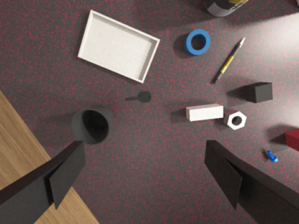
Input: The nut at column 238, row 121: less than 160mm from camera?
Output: no
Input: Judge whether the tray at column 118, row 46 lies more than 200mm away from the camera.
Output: yes
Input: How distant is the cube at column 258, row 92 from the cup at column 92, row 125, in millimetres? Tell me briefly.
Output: approx 375mm
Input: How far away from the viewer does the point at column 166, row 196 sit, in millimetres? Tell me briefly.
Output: Estimated at 431mm.
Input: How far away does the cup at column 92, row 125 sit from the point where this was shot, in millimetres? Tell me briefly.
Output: Depth: 355mm.
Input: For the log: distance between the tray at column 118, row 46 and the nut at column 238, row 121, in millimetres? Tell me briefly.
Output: ~331mm
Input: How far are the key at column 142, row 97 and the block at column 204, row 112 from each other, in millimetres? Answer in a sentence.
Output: I get 145mm.
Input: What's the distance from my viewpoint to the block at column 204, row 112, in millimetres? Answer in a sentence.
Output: It's about 343mm away.
